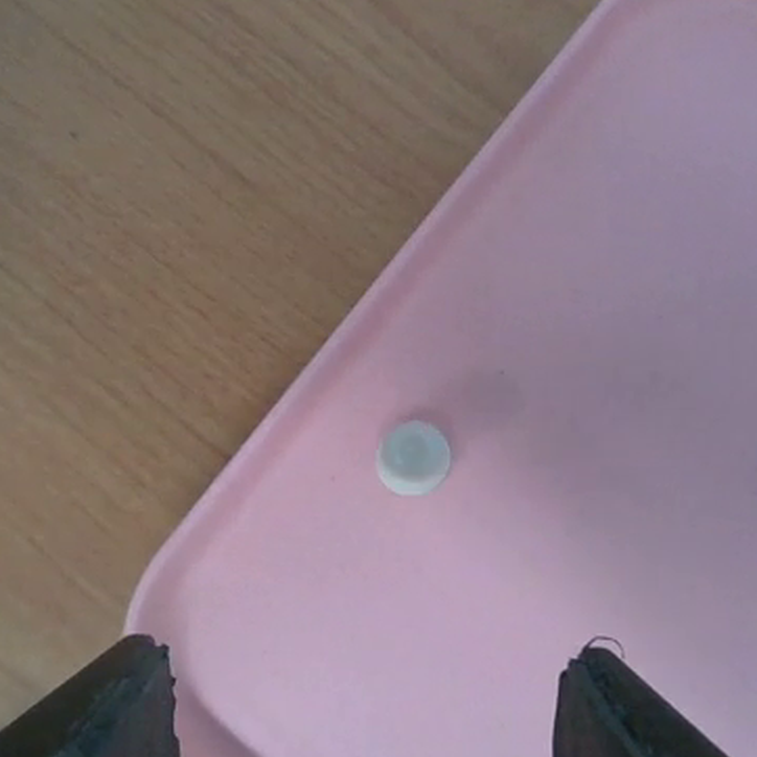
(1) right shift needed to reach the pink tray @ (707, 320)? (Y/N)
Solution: Y
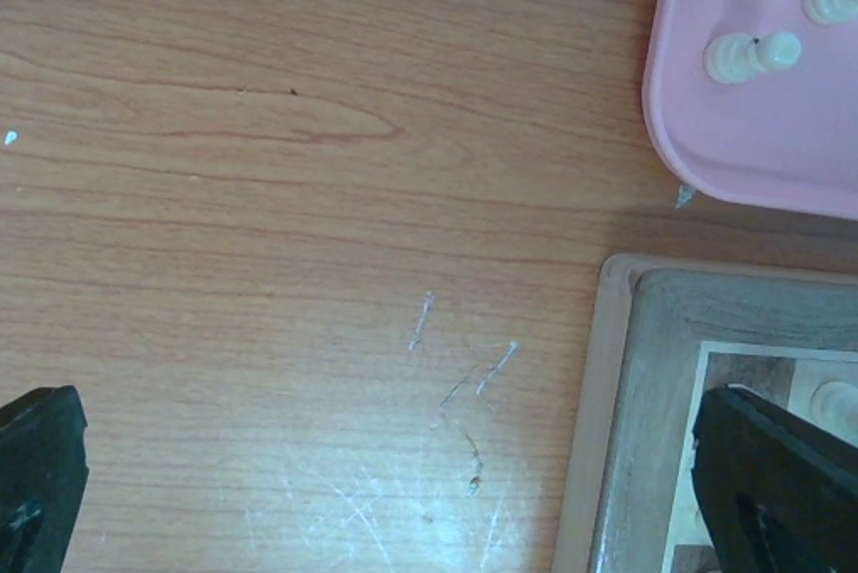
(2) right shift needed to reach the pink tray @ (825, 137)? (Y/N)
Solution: Y
